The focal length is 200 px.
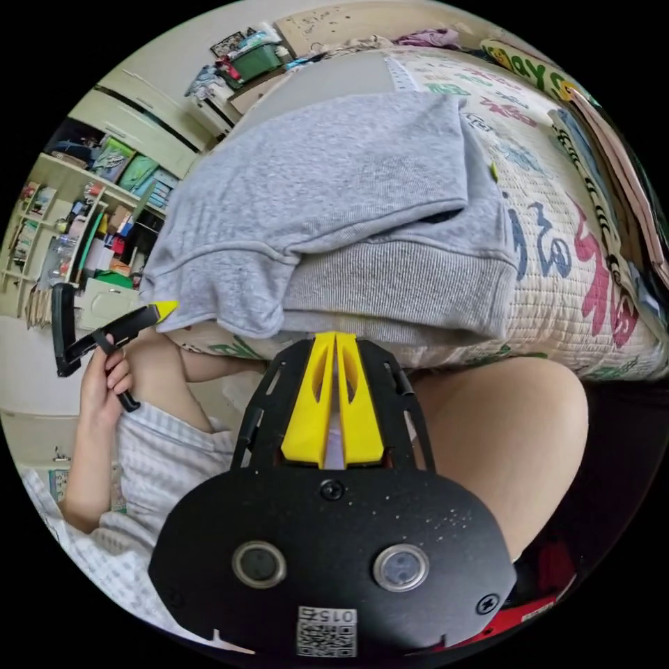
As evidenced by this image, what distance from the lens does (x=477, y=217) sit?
13.8 centimetres

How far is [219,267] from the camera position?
7.83 inches

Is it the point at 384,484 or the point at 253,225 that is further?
the point at 253,225

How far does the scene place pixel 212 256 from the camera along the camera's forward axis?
0.197m

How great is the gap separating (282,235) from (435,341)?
187mm

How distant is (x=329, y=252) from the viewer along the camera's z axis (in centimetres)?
17.9

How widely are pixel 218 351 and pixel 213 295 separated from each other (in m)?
0.238

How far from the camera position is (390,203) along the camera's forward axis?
0.154 m

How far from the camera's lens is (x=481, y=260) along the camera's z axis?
140 mm

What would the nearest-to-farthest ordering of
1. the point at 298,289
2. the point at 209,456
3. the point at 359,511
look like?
the point at 359,511 → the point at 298,289 → the point at 209,456

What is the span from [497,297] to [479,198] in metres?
0.106

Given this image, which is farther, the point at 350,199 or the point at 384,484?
the point at 350,199

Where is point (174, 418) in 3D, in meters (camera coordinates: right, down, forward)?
(-0.325, 0.155, 0.294)

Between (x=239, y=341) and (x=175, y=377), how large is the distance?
197 millimetres

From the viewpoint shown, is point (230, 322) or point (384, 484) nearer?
point (384, 484)

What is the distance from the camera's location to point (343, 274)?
0.600 ft

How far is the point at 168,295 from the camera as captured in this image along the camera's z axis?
0.230 meters

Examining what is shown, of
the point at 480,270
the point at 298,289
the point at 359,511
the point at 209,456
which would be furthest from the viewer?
the point at 209,456

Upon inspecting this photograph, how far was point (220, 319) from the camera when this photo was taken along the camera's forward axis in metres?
0.224

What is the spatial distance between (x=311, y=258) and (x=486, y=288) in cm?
16.5

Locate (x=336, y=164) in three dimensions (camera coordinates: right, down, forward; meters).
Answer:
(-0.001, -0.213, 0.184)

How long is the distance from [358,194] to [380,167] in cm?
5.3

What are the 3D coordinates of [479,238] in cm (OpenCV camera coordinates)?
(13.2, -9.5, 14.2)
